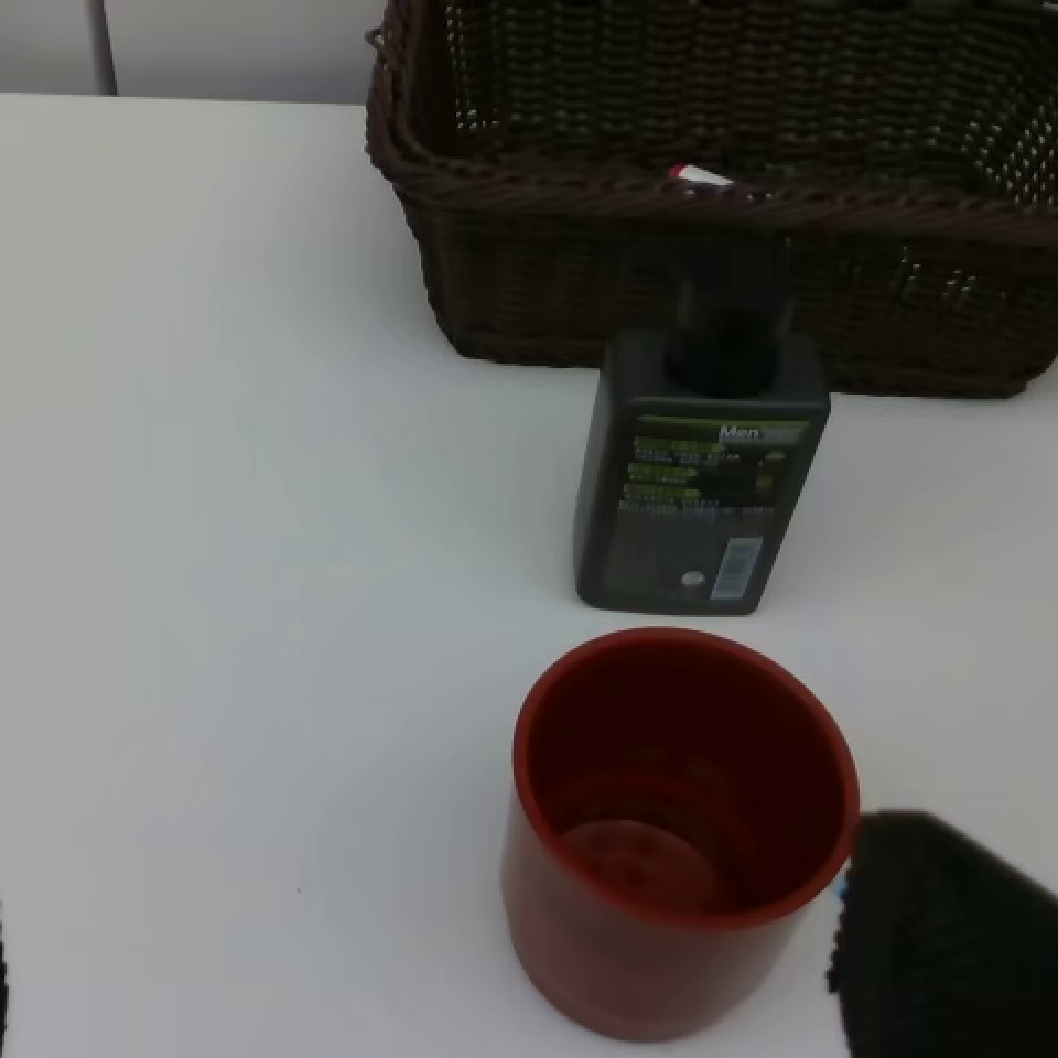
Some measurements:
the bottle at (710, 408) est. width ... 6.6 cm
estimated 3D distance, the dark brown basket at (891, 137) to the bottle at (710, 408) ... 30.3 cm
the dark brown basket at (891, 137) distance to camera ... 62.5 cm
